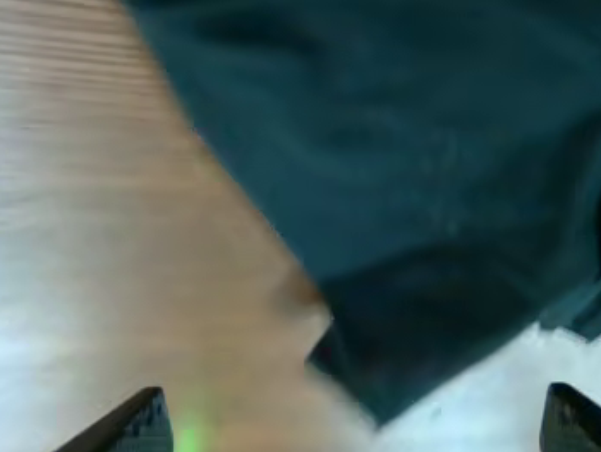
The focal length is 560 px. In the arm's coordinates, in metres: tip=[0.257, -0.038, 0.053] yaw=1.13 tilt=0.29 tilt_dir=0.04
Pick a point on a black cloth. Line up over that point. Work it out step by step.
Black cloth: at (548, 112)
Where the gripper would land: (324, 183)
Gap right in the picture ≈ 0.059 m
Gap up in the picture ≈ 0.016 m
Picture right, in the arm's axes = (cos(yaw), sin(yaw)) = (cos(1.13), sin(1.13)) = (0.427, 0.904)
Picture up, in the arm's axes = (-sin(yaw), cos(yaw)) = (-0.904, 0.427)
Move = gap right × picture right + gap up × picture up = 0.059 × (0.427, 0.904) + 0.016 × (-0.904, 0.427) = (0.011, 0.060) m
Goal = tip + move = (0.257, -0.038) + (0.011, 0.060) = (0.268, 0.022) m
Distance to move = √(0.011² + 0.060²) = 0.061 m
Lined up before moving (within 0.02 m)? 0.061 ≥ 0.02, so no
